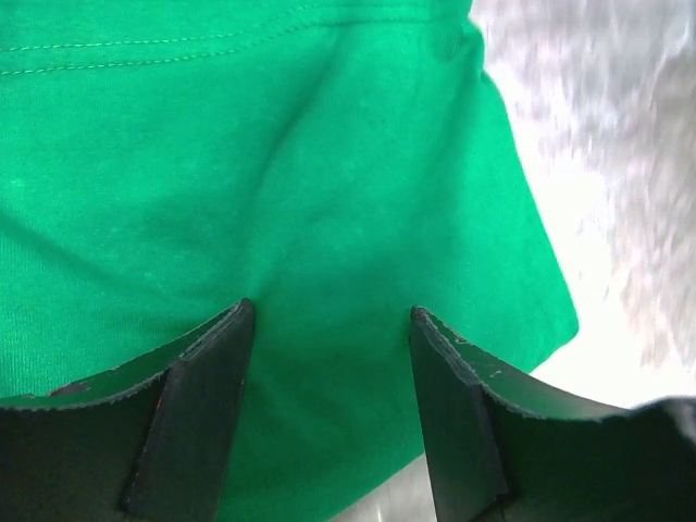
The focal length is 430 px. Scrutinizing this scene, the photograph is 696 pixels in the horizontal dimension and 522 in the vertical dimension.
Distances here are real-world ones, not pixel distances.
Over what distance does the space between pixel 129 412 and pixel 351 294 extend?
10.5 cm

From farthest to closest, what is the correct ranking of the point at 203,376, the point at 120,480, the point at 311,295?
the point at 311,295, the point at 203,376, the point at 120,480

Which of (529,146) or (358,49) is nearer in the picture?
(358,49)

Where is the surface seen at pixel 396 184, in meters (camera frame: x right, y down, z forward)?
(0.021, -0.033, 0.179)

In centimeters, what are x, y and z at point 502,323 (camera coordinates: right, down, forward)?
(7.2, 2.7, 19.4)

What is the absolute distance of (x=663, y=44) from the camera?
29.9 cm

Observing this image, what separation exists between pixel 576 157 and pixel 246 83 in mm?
191

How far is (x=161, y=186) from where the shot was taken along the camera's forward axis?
0.146 m

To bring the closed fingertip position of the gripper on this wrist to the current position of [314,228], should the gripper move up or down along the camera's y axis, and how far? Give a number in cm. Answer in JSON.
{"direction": "up", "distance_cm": 3.1}

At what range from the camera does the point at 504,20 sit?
0.236 m

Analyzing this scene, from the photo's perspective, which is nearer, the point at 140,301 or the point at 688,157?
the point at 140,301

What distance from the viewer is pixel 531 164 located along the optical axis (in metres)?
0.229

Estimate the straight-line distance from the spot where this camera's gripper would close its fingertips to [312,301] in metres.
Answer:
0.013

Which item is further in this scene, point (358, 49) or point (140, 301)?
point (358, 49)

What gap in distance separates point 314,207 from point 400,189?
0.128ft

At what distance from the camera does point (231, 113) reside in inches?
6.25

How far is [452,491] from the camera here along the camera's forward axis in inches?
3.56

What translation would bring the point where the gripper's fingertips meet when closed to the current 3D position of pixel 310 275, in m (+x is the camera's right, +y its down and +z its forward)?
(-0.008, -0.013, 0.012)

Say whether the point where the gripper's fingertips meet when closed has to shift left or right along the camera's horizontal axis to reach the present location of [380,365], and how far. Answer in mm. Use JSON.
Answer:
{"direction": "right", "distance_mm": 19}

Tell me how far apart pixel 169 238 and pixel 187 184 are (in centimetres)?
2.0

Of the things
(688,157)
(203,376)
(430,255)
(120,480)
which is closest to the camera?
(120,480)

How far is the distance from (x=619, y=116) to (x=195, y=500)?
12.06 inches

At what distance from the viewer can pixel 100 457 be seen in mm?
61

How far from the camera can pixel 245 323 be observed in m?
0.141

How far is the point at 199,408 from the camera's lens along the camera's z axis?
0.100 meters

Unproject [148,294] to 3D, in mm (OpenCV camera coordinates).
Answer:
(-66, 10, 141)

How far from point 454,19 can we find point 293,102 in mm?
96
